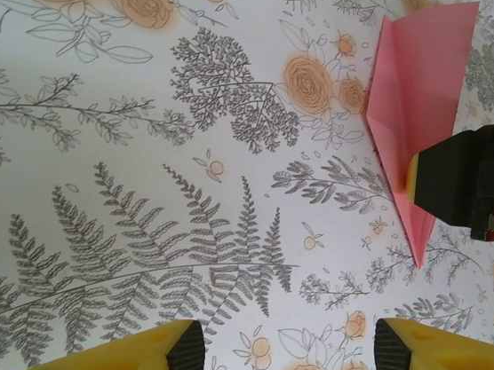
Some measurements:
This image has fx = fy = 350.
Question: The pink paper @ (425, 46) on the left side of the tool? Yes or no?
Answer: No

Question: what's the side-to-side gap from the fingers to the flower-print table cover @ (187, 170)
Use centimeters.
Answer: Left 5.1 centimetres

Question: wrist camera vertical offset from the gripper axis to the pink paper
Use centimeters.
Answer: Up 6.8 centimetres

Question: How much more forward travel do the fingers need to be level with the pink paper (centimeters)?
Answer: 22.5 centimetres

